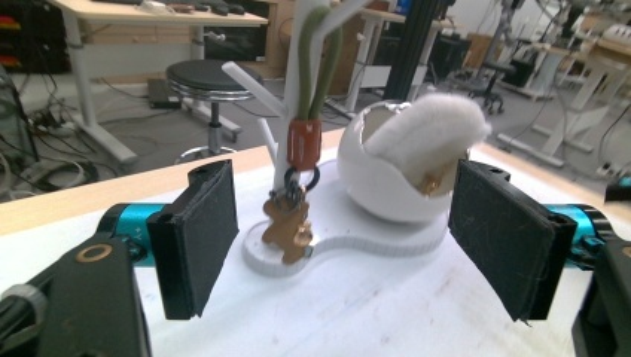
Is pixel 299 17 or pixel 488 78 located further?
pixel 488 78

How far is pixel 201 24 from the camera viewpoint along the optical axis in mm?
1258

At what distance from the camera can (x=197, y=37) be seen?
171.4 cm

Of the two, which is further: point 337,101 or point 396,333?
point 337,101

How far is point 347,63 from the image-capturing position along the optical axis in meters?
2.443

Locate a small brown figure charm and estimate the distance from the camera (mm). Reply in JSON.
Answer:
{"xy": [287, 226], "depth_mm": 249}

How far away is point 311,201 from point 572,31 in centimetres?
451.7

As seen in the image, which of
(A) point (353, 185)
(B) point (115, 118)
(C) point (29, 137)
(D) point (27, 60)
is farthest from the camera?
(D) point (27, 60)

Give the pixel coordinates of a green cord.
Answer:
[322,79]

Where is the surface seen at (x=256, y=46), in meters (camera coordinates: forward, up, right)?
(2.489, 1.019, -0.456)

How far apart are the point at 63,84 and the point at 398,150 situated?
233.0 centimetres

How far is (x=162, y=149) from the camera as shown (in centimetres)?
157.8

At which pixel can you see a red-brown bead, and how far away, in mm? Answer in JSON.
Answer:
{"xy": [302, 142], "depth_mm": 210}

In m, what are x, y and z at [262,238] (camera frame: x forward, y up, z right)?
(0.257, -0.048, -0.042)

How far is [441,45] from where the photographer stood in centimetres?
347.3

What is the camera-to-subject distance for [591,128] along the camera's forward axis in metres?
2.714

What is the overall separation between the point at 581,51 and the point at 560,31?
5.359 ft

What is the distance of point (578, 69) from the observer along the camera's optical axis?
12.494ft

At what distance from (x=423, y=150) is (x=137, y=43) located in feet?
5.698

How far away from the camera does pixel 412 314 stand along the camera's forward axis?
262 millimetres
